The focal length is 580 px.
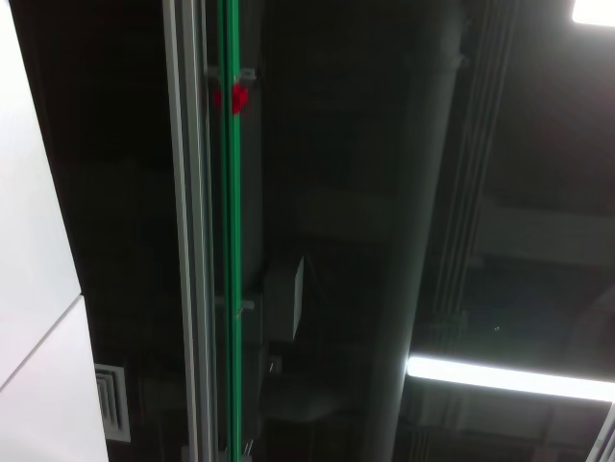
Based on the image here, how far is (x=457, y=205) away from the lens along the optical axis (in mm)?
2271

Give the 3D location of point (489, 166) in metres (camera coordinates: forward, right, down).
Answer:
(2.193, 0.702, -0.253)

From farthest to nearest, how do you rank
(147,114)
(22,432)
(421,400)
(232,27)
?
(421,400), (147,114), (232,27), (22,432)

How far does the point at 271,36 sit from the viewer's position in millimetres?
2043

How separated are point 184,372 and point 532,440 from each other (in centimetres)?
152.3

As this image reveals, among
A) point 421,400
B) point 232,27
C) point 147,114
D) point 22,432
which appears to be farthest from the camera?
point 421,400

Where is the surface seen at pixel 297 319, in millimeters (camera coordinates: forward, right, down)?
(2329, -15, 339)

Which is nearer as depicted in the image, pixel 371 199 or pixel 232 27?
pixel 232 27

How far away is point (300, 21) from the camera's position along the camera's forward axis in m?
2.01

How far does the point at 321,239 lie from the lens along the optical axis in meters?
2.31

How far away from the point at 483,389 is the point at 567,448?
0.48 m

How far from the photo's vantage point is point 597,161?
2.14 meters

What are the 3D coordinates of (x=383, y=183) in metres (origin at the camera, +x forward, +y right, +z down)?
(2.200, 0.311, -0.190)

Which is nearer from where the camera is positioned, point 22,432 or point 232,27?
point 22,432

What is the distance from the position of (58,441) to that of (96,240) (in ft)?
5.46

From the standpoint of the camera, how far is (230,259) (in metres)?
1.99

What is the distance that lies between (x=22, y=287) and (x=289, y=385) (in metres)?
2.00

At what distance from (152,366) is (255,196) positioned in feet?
2.63

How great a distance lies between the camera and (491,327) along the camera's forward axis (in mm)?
2469

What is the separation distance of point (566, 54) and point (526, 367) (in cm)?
128.7

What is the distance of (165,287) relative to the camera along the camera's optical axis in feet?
7.70

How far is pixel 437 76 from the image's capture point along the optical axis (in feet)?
6.63

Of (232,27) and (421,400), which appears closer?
(232,27)
